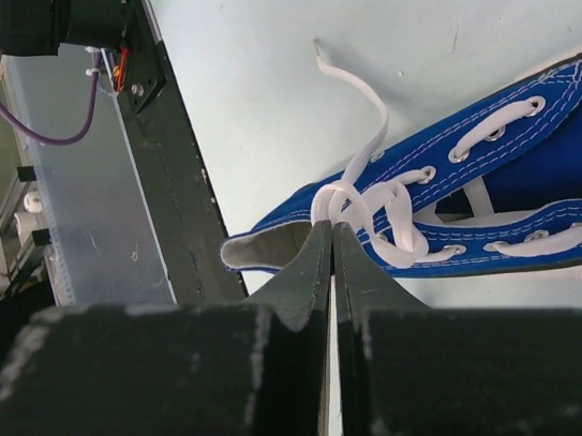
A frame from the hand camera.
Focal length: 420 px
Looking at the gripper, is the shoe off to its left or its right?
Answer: right
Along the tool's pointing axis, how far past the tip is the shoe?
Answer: 2.0 cm
